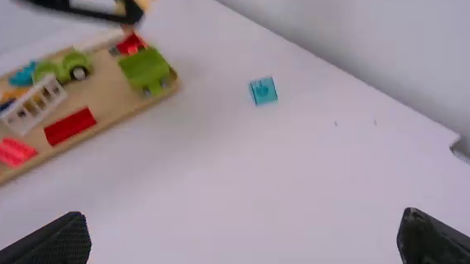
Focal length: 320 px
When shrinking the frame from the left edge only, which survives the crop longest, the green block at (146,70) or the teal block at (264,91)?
The teal block.
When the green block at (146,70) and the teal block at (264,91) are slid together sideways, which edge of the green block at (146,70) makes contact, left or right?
Right.
